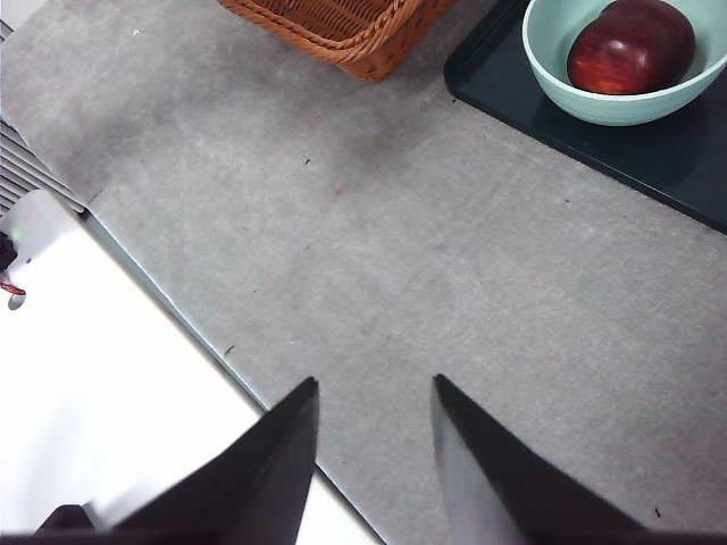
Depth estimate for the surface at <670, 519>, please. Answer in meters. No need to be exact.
Looks like 0.25 meters.

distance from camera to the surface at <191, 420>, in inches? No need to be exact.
I'd estimate 14 inches.

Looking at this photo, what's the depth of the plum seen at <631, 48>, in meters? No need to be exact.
0.29 meters or so.

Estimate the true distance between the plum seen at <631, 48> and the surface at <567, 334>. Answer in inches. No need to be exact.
Around 7 inches.

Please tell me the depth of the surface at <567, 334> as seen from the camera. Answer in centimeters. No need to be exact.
Looks like 30 centimeters.

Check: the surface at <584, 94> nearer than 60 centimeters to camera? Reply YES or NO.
YES

